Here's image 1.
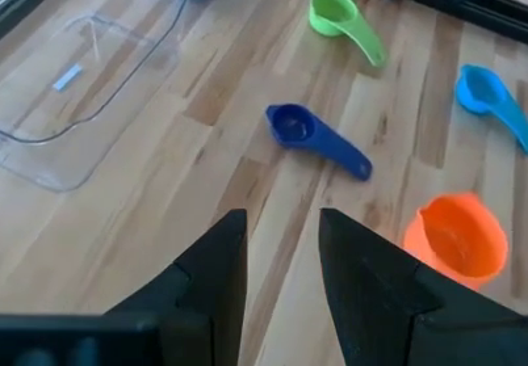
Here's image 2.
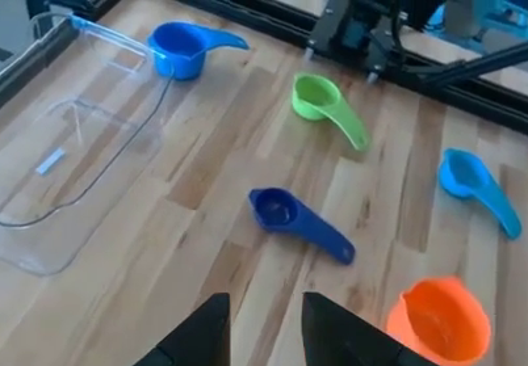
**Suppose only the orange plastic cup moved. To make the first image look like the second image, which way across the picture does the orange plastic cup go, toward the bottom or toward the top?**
Toward the bottom.

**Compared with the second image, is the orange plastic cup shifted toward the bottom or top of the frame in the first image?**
Top.

